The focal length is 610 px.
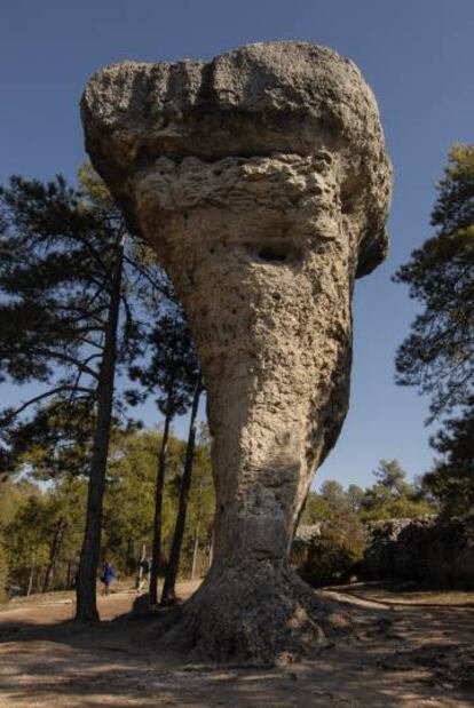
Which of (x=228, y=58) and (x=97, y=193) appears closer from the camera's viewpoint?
(x=228, y=58)

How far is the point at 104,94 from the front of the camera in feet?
37.3

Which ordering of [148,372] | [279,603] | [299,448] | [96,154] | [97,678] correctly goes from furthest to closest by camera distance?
[148,372], [96,154], [299,448], [279,603], [97,678]

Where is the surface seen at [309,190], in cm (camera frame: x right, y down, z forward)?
(127, -286, 1065)

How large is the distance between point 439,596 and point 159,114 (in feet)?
39.2

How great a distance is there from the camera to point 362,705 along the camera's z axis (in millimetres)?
5418

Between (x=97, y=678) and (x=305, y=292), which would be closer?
(x=97, y=678)

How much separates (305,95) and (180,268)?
3747 mm

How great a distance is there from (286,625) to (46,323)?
26.2 ft

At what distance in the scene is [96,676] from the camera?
6.45 meters

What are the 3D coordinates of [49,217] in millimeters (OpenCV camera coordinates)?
(-3989, -2903, 13000)

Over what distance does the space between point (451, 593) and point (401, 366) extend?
555 cm

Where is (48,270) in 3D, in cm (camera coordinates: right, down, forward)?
(-398, -177, 1290)

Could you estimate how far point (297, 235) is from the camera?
10.7 m

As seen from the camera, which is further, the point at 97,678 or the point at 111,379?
the point at 111,379

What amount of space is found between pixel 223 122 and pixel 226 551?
737 centimetres

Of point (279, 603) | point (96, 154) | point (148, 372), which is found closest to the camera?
point (279, 603)

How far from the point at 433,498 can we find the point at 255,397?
5.37 meters

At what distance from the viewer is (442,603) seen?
12.8 m

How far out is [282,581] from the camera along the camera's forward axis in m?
8.50

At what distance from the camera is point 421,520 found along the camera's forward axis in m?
17.8

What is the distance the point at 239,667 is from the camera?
23.3 feet

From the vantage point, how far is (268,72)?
1075 cm
